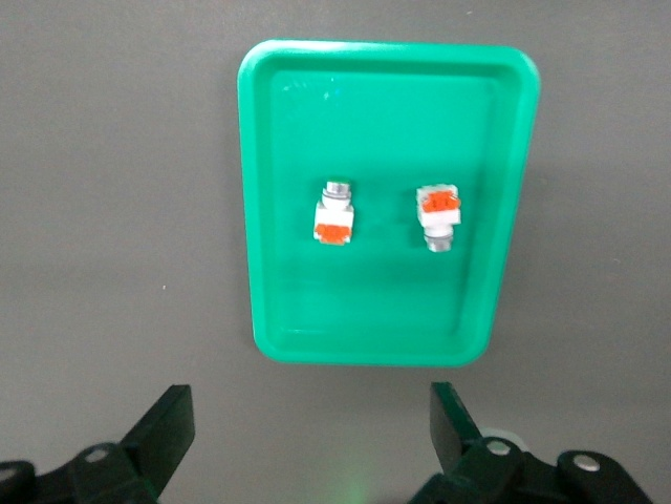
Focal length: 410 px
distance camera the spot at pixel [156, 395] 52.8 centimeters
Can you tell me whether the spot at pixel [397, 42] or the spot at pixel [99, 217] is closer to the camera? the spot at pixel [397, 42]
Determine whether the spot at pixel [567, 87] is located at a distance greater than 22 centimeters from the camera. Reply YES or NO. YES
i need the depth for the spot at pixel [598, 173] 40.9 centimeters
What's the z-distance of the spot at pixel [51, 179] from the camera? 41.5 centimeters
